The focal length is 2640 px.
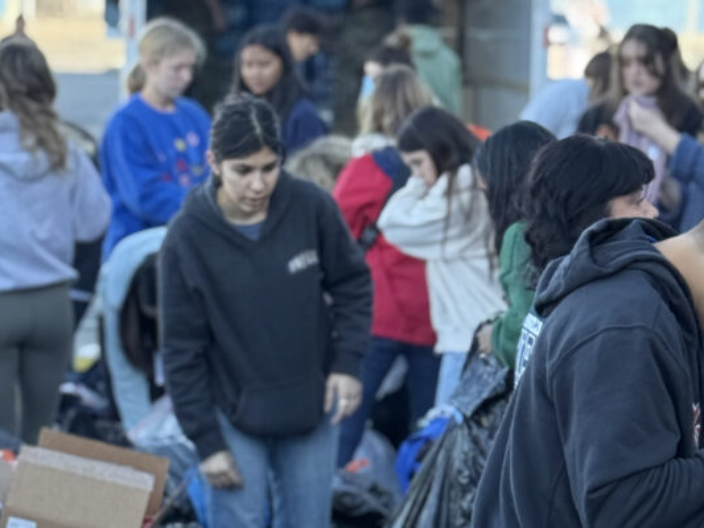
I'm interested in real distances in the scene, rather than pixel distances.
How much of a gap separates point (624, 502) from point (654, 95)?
20.7 ft

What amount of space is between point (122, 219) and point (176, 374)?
432 cm

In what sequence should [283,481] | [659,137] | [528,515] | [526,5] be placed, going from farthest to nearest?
[526,5] > [659,137] > [283,481] > [528,515]

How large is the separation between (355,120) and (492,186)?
13718 millimetres

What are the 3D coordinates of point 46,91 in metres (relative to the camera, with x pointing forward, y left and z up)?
(9.56, 1.10, 0.62)

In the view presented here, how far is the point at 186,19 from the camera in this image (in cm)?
2010

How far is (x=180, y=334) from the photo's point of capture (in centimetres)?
748

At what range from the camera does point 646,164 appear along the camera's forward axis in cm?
549

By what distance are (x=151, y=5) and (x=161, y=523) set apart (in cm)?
1156

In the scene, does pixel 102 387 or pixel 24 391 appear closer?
pixel 24 391

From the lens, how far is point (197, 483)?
8.78 meters

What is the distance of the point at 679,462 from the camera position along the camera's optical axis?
157 inches

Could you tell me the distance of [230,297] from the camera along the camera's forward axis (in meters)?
7.46

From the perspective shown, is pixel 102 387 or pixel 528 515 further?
pixel 102 387

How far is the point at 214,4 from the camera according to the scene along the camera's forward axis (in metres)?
20.0

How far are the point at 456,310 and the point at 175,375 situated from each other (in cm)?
217

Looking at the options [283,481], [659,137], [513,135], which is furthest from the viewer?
[659,137]

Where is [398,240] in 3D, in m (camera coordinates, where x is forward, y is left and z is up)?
(9.52, -0.17, 0.08)

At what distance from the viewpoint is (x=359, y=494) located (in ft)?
31.2

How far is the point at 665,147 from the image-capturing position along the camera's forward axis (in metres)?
9.59

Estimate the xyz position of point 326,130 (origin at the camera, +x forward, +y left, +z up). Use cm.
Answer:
(1317, 13, 67)

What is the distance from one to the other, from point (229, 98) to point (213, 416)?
4.10 feet

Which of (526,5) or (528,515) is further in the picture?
(526,5)
